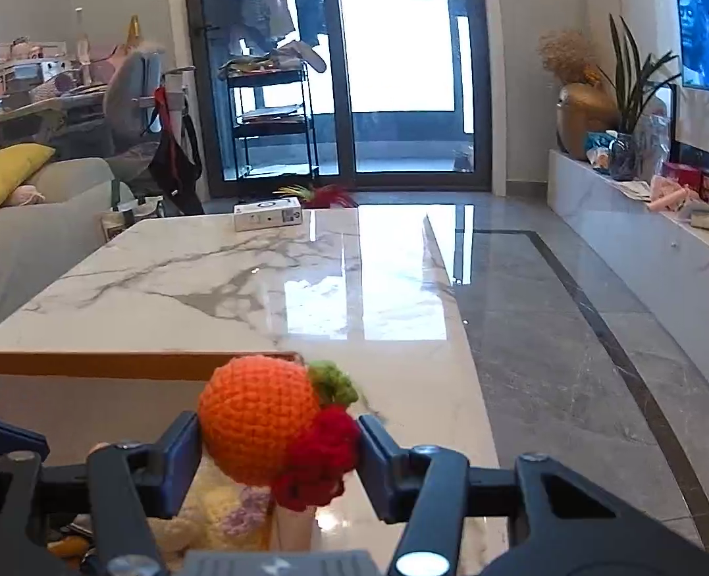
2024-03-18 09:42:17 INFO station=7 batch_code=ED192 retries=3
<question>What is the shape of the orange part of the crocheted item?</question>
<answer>The orange part is round, like a ball.</answer>
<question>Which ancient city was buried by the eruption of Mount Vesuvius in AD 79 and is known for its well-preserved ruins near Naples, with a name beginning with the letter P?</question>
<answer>Pompeii</answer>
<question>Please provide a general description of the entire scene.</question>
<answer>The photo shows a bright living room with a marble-patterned table in the foreground, a sofa on the left and a long white cabinet on the right. Large glass doors with dark frames stand at the far end, and daylight reflects off the polished surfaces. In front of the camera, two dark gripper jaws hold a crocheted item above an open box.</answer>
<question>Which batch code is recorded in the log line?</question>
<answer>The recorded batch code is ED192.</answer>
<question>Along the viewing direction, how far away is the point near [268, 212]?</question>
<answer>Roughly 0.82 m.</answer>
<question>In this picture, how far from the camera is the spot at [541, 107]?</question>
<answer>Roughly 2.40 m.</answer>
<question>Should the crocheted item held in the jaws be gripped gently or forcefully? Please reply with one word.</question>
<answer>Gently</answer>
